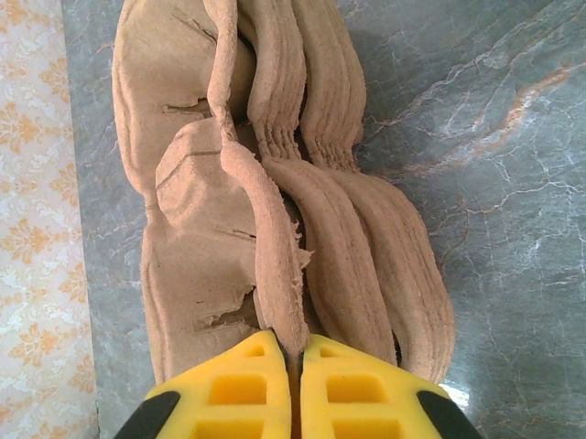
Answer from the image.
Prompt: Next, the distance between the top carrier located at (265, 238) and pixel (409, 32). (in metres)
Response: 0.159

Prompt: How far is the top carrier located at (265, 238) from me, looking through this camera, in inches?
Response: 3.6

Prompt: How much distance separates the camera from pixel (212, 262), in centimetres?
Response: 15.6

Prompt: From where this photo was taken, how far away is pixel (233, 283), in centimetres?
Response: 16.1

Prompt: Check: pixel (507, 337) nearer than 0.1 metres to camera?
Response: Nope

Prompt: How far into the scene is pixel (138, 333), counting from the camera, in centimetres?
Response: 38.3

